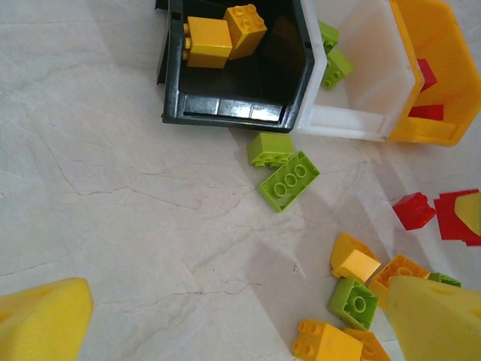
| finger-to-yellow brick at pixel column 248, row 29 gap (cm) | 26 |
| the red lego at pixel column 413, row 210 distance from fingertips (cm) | 29 |
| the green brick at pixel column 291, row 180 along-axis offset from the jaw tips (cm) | 19 |
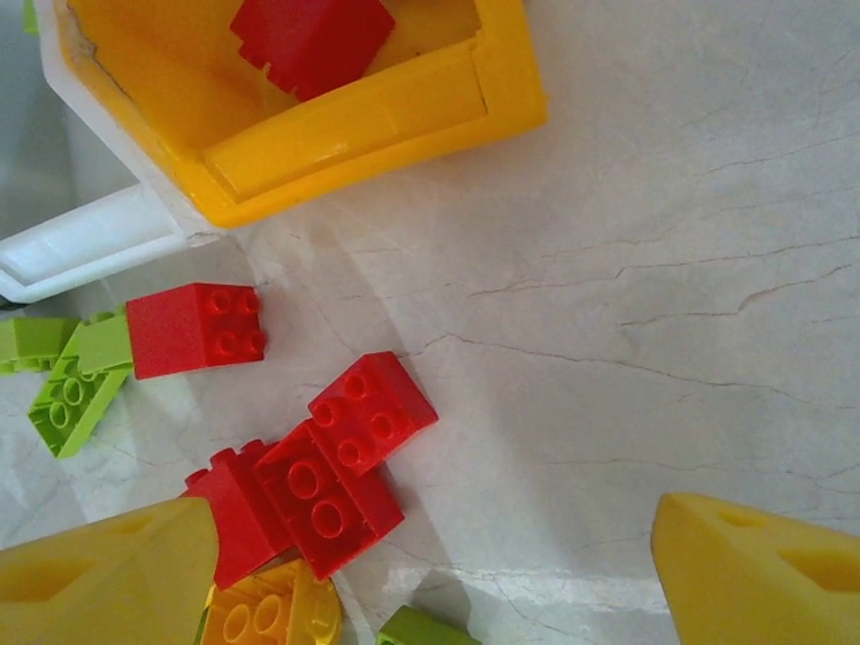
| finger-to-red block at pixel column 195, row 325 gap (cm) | 14 |
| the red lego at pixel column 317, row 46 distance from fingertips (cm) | 15 |
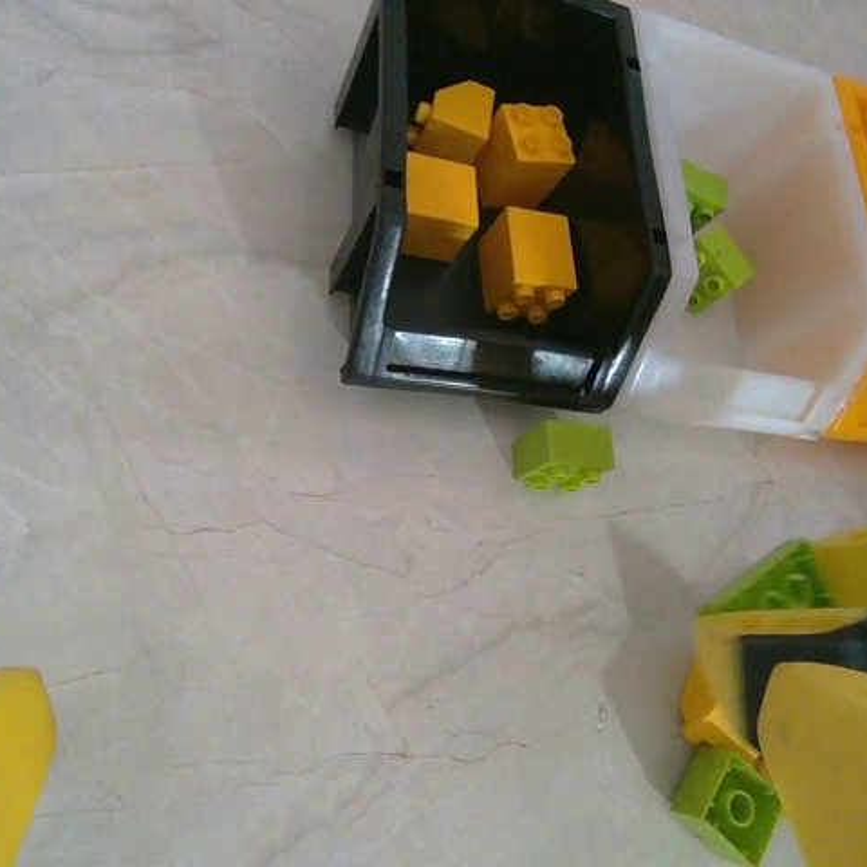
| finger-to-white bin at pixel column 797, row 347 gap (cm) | 34 |
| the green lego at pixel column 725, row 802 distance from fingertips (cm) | 26 |
